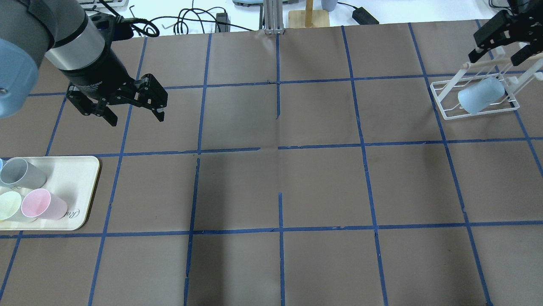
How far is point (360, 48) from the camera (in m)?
1.023
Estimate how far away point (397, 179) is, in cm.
82.5
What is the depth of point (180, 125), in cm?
93.9
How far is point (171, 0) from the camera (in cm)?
128.7
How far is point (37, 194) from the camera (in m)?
0.797
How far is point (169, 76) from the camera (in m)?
1.022
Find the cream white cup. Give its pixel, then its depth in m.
(11, 202), 0.805 m
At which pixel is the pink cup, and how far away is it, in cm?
(38, 202), 80.7 cm
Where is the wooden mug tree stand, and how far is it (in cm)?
(309, 17), 114.1 cm
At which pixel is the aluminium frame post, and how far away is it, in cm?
(272, 9), 97.3 cm
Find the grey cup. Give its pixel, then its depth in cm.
(17, 172), 84.2 cm
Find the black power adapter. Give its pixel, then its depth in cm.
(362, 17), 115.6 cm
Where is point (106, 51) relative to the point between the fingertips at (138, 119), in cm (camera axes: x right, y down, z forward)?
2.3, -7.7, -15.0
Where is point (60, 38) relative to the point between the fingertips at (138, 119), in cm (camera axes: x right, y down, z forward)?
0.2, -7.3, -21.0
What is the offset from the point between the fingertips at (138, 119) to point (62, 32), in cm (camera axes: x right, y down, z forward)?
0.7, -7.9, -21.3
